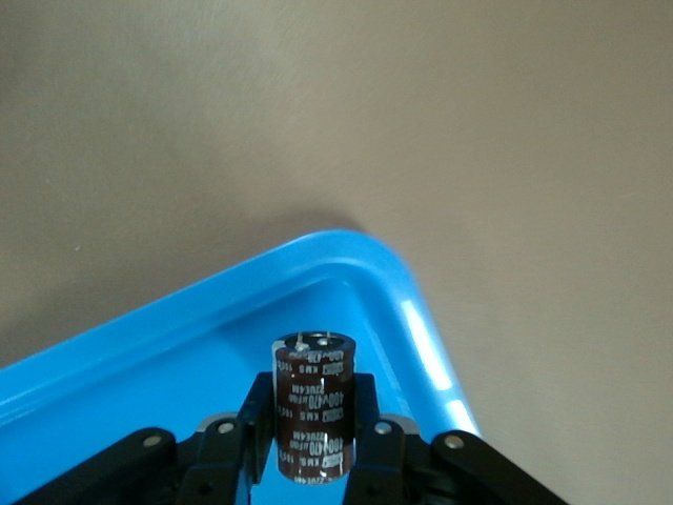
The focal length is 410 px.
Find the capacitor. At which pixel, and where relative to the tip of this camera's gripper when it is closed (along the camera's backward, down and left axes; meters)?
(311, 405), offset (0.029, -0.013, -0.001)

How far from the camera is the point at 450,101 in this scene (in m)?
0.19

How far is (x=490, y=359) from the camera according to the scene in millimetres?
207

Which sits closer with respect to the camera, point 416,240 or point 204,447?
point 204,447

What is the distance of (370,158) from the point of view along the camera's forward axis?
192 millimetres

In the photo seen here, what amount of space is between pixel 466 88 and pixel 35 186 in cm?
20.3

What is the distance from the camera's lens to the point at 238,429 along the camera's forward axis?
0.383ft

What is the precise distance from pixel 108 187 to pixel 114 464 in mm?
128

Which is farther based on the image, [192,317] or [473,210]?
[473,210]

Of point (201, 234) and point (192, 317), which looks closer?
point (192, 317)

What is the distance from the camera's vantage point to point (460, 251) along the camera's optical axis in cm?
20.0

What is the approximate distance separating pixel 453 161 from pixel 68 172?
177 mm

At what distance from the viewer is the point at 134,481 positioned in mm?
99

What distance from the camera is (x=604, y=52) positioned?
0.20m

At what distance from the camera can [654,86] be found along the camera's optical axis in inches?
7.86

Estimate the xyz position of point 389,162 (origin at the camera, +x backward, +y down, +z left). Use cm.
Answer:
(-19.3, -4.5, -2.4)

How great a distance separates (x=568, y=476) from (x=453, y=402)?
10.2 cm

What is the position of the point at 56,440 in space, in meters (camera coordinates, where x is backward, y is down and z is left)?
(-0.191, 0.087, 0.134)
